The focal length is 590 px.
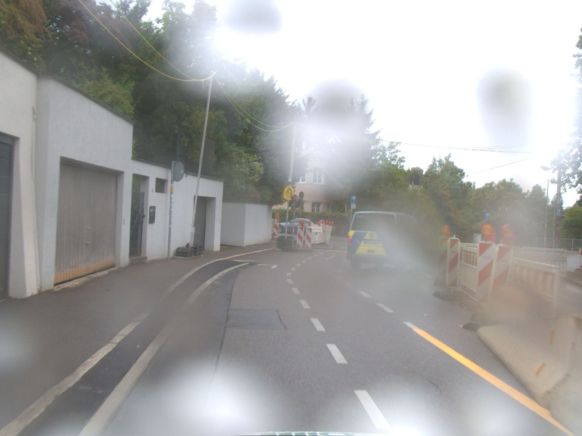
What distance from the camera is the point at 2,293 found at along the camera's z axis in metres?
8.89

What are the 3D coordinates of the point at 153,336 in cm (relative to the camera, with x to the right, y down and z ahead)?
(-170, 139, 723)

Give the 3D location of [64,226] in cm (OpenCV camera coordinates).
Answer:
(-427, 15, 1099)

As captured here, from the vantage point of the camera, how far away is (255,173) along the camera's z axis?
2896 centimetres

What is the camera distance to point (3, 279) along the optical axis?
8944mm

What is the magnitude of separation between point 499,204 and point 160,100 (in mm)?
42629

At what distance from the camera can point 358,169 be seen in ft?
176

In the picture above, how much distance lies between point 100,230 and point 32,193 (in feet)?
11.8

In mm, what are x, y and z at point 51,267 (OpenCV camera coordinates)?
(-4152, 824, 10068)

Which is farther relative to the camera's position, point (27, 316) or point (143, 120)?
point (143, 120)

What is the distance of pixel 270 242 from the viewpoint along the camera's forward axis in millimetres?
33107

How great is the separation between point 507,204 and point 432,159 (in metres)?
20.8

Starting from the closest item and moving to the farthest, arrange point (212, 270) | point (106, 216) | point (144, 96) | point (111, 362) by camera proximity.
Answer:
1. point (111, 362)
2. point (106, 216)
3. point (212, 270)
4. point (144, 96)

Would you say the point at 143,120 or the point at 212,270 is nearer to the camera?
the point at 212,270

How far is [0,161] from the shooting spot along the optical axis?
28.6ft

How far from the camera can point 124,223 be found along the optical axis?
14572mm

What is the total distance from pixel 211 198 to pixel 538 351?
1870 centimetres

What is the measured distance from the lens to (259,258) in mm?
22213

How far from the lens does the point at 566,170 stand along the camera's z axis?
102ft

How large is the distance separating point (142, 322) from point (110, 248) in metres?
6.21

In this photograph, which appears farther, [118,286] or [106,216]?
[106,216]

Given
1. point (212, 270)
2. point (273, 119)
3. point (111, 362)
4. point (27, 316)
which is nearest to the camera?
point (111, 362)

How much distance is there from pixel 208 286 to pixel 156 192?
330 inches
